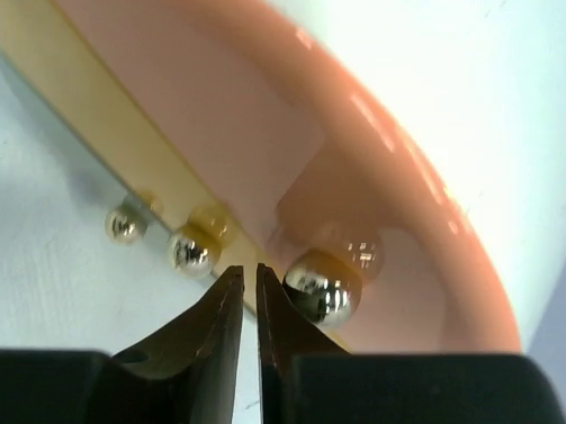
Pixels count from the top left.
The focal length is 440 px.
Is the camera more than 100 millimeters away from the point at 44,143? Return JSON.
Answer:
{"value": true}
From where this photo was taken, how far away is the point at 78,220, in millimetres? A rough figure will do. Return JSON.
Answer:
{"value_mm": 281}
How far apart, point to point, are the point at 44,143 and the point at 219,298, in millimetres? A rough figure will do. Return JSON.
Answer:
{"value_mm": 211}
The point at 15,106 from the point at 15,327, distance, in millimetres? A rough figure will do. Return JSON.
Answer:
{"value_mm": 135}
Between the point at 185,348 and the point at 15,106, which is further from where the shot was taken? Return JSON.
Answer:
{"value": "point at 15,106"}
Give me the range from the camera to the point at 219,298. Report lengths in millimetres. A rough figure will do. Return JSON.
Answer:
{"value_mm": 110}
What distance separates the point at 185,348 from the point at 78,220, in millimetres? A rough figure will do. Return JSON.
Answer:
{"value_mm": 234}
